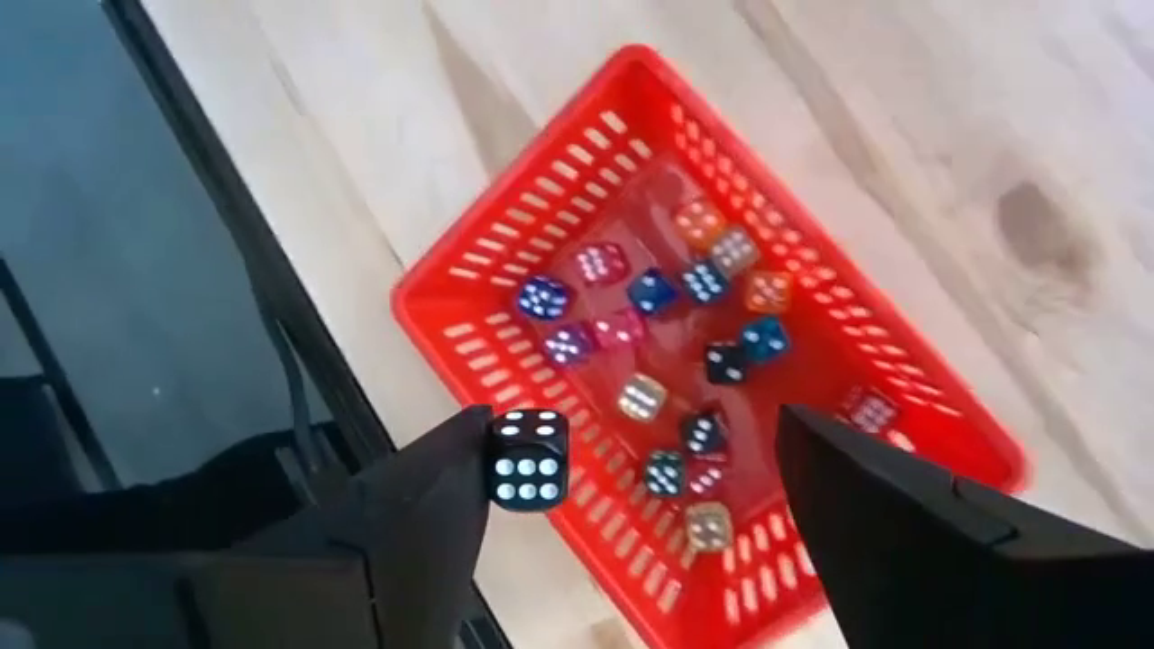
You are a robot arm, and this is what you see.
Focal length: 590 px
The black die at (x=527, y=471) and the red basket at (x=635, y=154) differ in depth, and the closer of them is the black die.
